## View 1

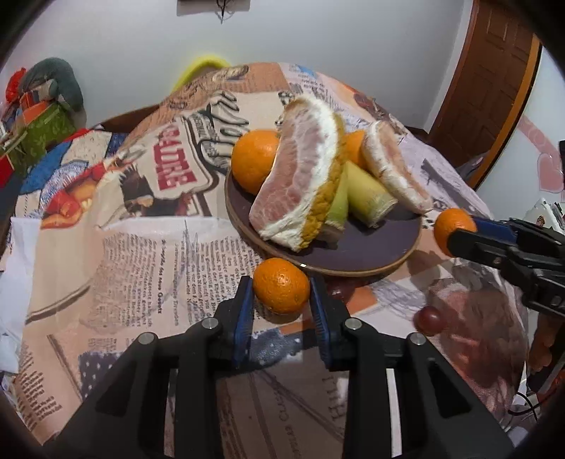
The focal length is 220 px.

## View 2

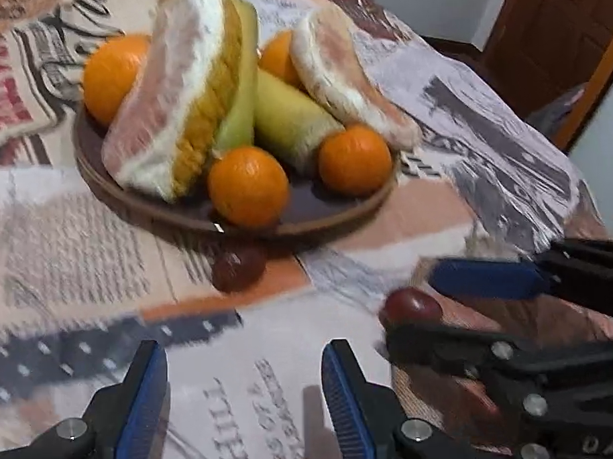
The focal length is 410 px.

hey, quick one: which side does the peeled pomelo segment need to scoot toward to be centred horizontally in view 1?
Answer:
left
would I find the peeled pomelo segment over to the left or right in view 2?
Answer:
left
